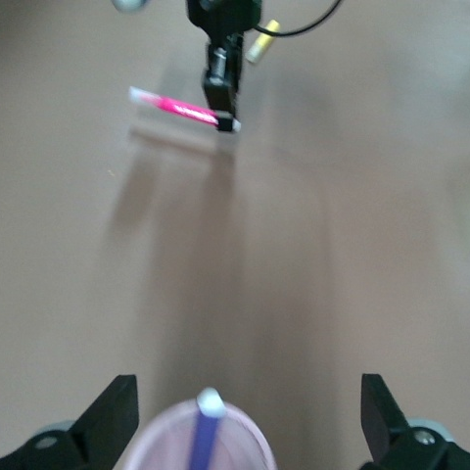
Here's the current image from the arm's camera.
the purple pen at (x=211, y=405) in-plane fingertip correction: 2.9 cm left, 4.8 cm down.
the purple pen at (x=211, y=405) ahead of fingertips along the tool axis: 6.7 cm.
